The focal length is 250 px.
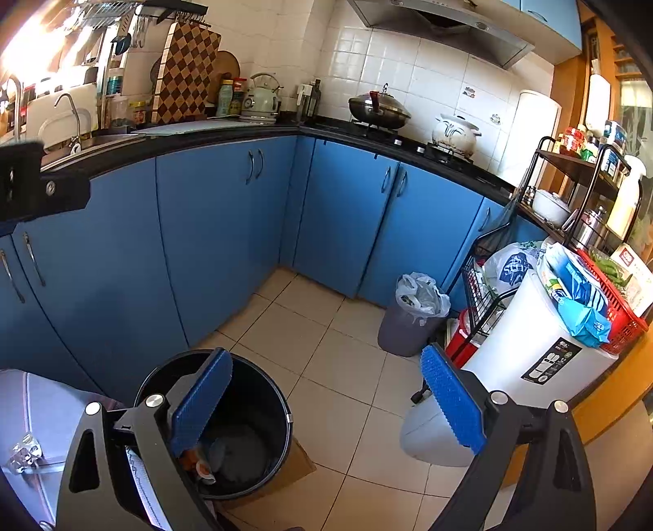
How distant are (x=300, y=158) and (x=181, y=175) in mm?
644

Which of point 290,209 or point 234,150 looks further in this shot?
point 290,209

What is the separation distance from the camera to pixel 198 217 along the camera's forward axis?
2.100 ft

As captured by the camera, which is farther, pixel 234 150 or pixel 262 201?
pixel 262 201

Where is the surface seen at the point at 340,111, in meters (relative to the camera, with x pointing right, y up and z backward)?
(0.087, 1.033, -1.321)

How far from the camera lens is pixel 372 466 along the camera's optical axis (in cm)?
66.0

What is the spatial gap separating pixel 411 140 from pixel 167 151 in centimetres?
131.3

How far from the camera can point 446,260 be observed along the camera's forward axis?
103.7cm

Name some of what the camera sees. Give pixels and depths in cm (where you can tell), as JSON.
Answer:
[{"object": "wire rack", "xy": [489, 286]}, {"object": "plastic bag", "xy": [427, 300], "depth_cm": 94.5}, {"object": "bin", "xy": [261, 392], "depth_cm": 34.7}, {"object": "trash", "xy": [196, 461]}]

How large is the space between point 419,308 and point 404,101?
1182mm

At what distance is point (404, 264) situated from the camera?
1118mm

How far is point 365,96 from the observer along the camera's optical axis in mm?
973

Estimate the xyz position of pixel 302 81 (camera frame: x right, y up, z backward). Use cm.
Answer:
(-14.2, 113.9, -112.6)

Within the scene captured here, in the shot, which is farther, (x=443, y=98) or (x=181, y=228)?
(x=443, y=98)

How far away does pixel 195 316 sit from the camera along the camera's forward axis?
79.5 cm

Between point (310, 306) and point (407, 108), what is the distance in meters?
1.268

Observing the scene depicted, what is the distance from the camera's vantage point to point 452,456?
2.027 ft

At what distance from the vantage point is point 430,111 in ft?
3.731
